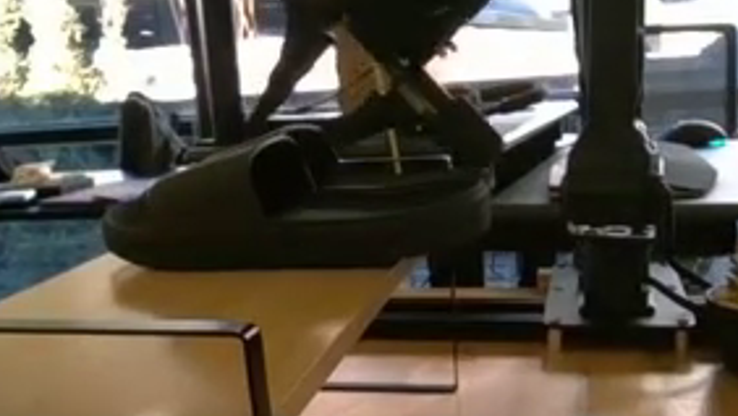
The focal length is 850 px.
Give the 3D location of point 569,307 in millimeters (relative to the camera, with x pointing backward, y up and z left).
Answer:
(-765, -91, -182)

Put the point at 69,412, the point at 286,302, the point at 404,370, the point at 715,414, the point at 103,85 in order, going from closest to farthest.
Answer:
the point at 69,412 < the point at 286,302 < the point at 715,414 < the point at 404,370 < the point at 103,85

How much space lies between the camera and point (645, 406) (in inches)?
23.89

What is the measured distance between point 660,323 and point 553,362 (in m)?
0.099

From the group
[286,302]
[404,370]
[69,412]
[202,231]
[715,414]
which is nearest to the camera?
[69,412]

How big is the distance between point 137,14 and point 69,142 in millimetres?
546

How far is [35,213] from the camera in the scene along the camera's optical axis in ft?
6.688

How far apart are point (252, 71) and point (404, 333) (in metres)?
0.604

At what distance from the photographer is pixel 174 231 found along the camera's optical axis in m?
0.488

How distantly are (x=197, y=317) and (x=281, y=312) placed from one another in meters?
0.040

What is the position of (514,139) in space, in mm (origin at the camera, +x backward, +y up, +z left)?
(-1106, 85, -186)

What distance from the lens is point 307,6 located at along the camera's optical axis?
474 millimetres

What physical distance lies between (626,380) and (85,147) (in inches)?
112.45

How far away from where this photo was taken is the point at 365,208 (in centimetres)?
48.9

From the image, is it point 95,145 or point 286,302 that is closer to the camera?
point 286,302

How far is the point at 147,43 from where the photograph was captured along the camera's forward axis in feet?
10.183

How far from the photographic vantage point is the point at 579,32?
26.98 inches

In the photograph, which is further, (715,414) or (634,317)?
(634,317)

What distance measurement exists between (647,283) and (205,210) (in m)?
0.431

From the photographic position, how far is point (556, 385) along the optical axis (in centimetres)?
65.8

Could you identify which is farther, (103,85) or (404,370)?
(103,85)

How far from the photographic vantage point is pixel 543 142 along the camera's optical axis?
1.218 metres

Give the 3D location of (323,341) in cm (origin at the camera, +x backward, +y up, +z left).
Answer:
(-34.0, -5.4, 1.9)
